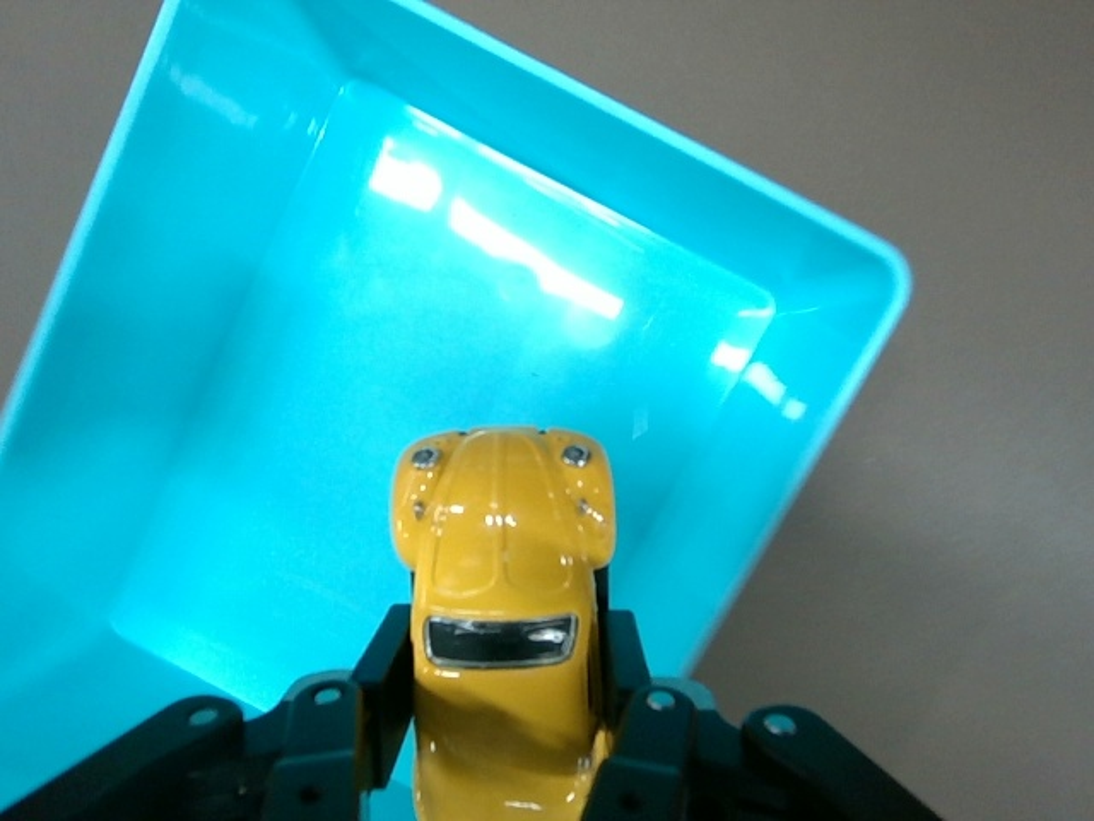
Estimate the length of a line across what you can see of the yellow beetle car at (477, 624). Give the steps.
Actual size: about 3.7 cm
Opposite edges: (411, 624), (597, 624)
Size in pixels = 597 - 411 = 186 px
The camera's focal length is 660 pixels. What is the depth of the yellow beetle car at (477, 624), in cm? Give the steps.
Distance = focal length * actual size / size in pixels = 660 * 3.7 / 186 = 13.1 cm
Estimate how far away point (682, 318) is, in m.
0.299
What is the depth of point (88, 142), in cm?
30.4
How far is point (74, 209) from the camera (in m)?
0.308
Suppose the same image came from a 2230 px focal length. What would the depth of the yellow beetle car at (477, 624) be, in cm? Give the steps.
Distance = focal length * actual size / size in pixels = 2230 * 3.7 / 186 = 44.4 cm
